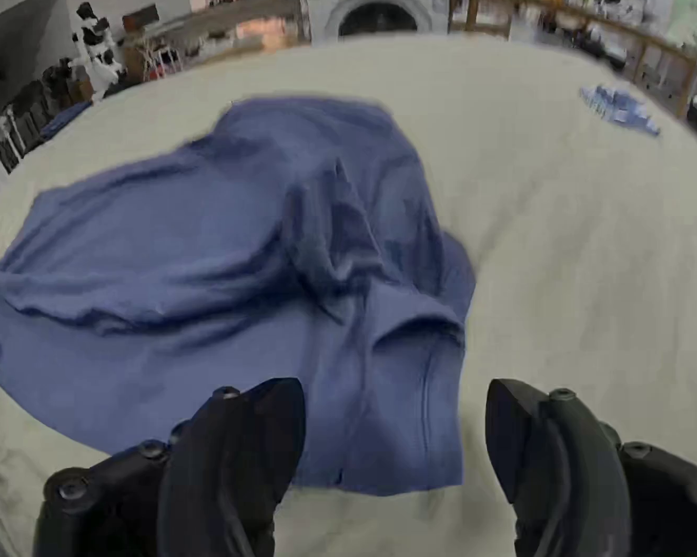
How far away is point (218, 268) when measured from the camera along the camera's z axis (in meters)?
0.178

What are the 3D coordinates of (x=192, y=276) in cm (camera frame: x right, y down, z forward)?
(-10.0, 0.0, 17.8)

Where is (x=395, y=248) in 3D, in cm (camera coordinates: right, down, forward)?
(2.9, -1.8, 18.2)

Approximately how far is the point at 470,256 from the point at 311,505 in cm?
17.6

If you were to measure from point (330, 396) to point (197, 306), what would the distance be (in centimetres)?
9.8

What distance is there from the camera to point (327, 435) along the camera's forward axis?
132mm

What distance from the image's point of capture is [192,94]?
0.497 metres

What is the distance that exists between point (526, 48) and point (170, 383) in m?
0.941

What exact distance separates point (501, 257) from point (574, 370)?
88 millimetres

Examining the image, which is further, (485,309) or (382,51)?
(382,51)

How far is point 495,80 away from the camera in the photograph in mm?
370

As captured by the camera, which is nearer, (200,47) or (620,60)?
(200,47)

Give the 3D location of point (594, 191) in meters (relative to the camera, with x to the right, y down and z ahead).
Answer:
(0.227, -0.078, 0.205)

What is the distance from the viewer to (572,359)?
0.136 meters

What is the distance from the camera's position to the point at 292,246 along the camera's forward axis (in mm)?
176

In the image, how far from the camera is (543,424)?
0.067m

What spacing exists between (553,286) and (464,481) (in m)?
0.131

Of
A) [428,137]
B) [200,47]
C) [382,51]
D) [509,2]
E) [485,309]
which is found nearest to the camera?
[485,309]

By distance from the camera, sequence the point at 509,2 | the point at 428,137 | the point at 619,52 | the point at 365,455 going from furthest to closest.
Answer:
the point at 619,52
the point at 509,2
the point at 428,137
the point at 365,455

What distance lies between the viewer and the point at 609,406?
0.114 meters

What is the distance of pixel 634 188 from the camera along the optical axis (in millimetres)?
201

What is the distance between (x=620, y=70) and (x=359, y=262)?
446.6 centimetres

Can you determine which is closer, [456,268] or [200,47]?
[456,268]
